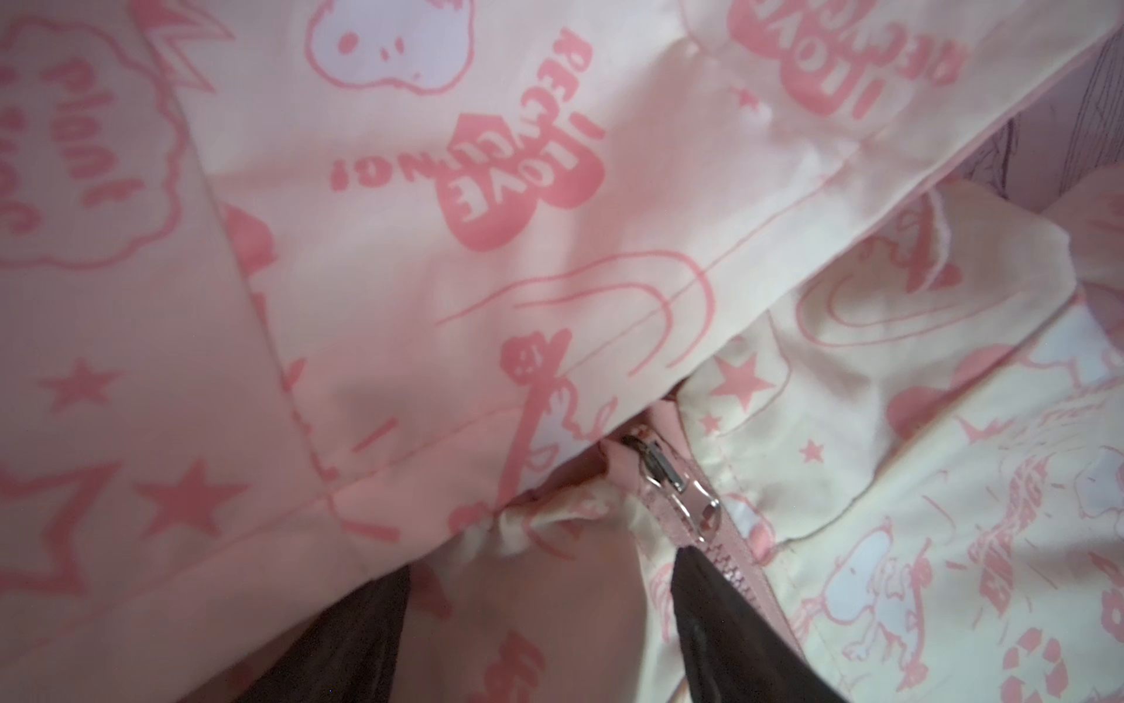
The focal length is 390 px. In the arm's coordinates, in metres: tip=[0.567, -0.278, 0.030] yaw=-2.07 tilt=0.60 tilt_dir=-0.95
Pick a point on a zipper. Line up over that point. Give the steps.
Zipper: pixel (677, 491)
Where the gripper would land: (546, 566)
Offset right in the picture ≈ 0.035 m
Offset up in the picture ≈ 0.016 m
Picture right, in the arm's axes = (cos(yaw), sin(yaw)) = (cos(-2.07), sin(-2.07)) = (-0.479, -0.878)
Picture up, in the arm's axes = (-sin(yaw), cos(yaw)) = (0.878, -0.479)
Move = offset right × picture right + offset up × picture up = 0.035 × (-0.479, -0.878) + 0.016 × (0.878, -0.479) = (-0.003, -0.038) m
Goal = tip + move = (0.567, -0.278) + (-0.003, -0.038) = (0.564, -0.316) m
Distance to move = √((-0.003)² + (-0.038)²) = 0.038 m
Lined up to begin with (within 0.02 m)? 0.038 ≥ 0.02, so no
